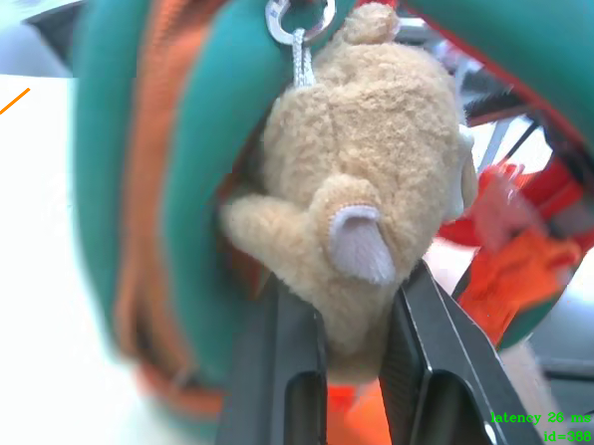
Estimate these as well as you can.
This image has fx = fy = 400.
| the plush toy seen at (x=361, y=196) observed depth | 7 centimetres |
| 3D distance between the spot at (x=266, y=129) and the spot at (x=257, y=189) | 1 centimetre |
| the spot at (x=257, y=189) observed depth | 8 centimetres |
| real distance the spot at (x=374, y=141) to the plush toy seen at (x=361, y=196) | 1 centimetre |
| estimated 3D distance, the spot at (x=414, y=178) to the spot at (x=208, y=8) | 5 centimetres |
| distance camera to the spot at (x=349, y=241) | 6 centimetres |
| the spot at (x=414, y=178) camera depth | 7 centimetres |
